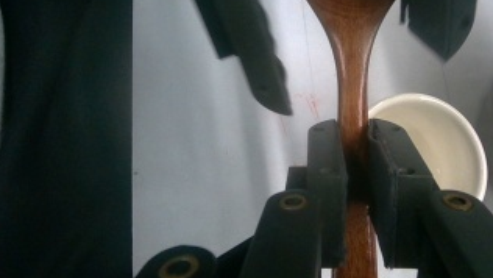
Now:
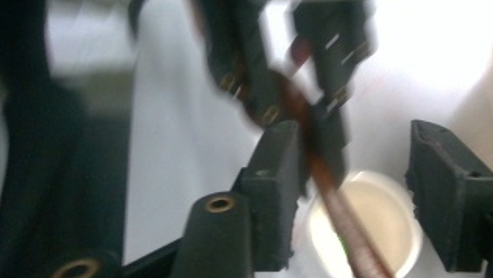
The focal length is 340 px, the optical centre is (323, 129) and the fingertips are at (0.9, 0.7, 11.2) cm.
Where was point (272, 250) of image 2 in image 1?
[333, 247]
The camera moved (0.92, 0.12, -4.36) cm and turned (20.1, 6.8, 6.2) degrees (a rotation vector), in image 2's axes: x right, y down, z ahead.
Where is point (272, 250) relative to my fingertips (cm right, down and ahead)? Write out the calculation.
In image 1: (333, 247)
Lens distortion: small
Corrected for the turn = (333, 247) rotated by (-20.1, -6.8, -6.2) degrees = (313, 407)
Disparity in y = 407 − 250 = 157 px
Pixels from centre = 407 − 129 = 278 px
Depth = (focal length × move down − pixels from centre × move ahead) ÷ disparity = (340 × 0.12 − 278 × (-4.36)) ÷ 157 = (40.8 − (-1212.08)) ÷ 157 = 1252.88 ÷ 157 = 8.0 cm
Right of the camera = (x − centre x) × depth ÷ focal length = (272 − 323) × 8.0 ÷ 340 = -1.2 cm
Down from the camera = (y − centre y) × depth ÷ focal length = (250 − 129) × 8.0 ÷ 340 = 2.8 cm
From the fingertips = (right, down, depth) − fingertips = (-1.2, 2.8, 8.0) − (0.9, 0.7, 11.2) = (-2.1, 2.1, -3.2) cm
Between the fingers? maybe
